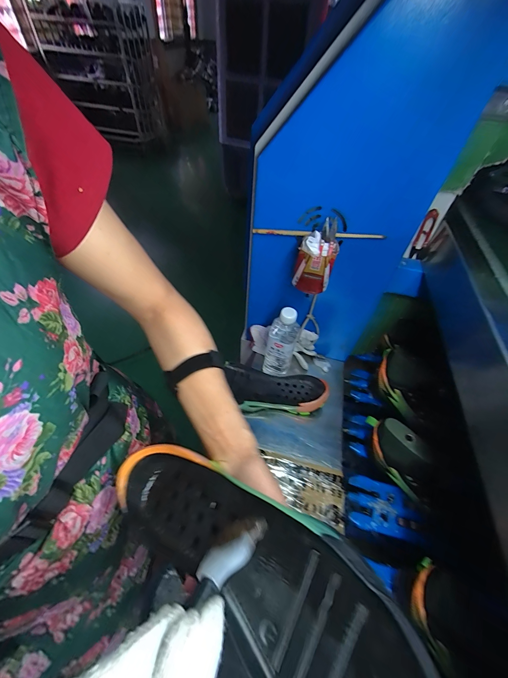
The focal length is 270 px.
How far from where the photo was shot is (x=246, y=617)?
20.6 cm

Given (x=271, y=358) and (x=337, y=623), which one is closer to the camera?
(x=337, y=623)

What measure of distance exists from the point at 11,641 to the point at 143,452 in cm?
28.9

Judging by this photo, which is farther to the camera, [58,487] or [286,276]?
[286,276]

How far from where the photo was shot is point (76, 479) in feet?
0.92

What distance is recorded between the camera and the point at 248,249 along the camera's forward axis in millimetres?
615

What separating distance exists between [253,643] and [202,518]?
0.09 metres

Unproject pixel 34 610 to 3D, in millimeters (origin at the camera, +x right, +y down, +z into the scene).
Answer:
(-220, 273, 276)

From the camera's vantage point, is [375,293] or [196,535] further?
[375,293]

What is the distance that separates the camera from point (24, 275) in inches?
6.83

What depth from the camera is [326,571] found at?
0.21m

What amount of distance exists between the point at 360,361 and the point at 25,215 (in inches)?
30.61

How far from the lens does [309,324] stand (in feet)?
2.15

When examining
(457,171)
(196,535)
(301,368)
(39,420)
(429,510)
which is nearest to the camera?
(39,420)

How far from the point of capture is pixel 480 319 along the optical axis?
506 mm

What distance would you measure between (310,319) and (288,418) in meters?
0.24

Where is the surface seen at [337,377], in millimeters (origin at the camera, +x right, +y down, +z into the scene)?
(226, 104, 743)

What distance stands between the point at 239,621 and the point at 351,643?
7.9 centimetres

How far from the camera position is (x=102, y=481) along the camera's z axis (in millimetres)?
293

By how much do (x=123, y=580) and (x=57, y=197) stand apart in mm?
484

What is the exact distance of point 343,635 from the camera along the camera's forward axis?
0.19 m

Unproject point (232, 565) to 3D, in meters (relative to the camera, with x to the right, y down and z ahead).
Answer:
(-0.016, 0.165, 0.200)

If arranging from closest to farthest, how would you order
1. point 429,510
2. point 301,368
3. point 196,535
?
point 196,535 → point 429,510 → point 301,368
